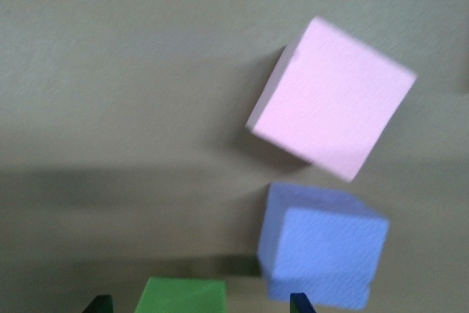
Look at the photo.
Which of the purple block at (322, 242) or the pink block at (330, 97) has the larger y coordinate if y increases upward in the image? the pink block
Is 'go right' good advice for getting the gripper to the pink block at (330, 97), judging by the camera view? yes
